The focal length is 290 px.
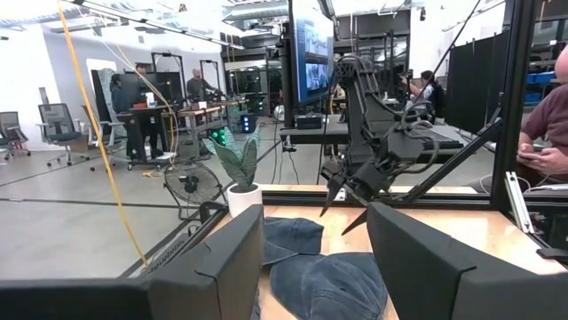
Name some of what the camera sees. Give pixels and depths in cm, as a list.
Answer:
- large screen [311, 50]: 139.8 cm

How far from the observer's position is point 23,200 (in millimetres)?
3578

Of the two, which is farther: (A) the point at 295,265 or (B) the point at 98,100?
(B) the point at 98,100

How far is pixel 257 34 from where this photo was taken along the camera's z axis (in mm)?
5783

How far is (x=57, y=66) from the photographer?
5250 millimetres

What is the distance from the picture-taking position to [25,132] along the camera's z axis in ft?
17.254

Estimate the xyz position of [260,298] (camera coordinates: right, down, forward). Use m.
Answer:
(-0.044, 0.230, 0.489)

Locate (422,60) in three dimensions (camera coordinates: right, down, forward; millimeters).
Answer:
(2372, -1784, 4993)

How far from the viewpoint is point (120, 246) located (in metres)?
2.387

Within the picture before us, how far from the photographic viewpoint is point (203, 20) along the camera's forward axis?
5451 millimetres

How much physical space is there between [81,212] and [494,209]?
3.721 m

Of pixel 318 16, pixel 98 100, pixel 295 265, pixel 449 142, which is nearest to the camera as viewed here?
pixel 295 265

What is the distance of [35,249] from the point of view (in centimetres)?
240.7

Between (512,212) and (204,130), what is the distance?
506.4cm

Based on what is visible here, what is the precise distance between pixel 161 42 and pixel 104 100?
1531 mm

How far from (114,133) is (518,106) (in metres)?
5.796

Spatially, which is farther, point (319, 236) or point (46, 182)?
point (46, 182)

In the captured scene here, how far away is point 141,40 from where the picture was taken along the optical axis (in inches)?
211.47
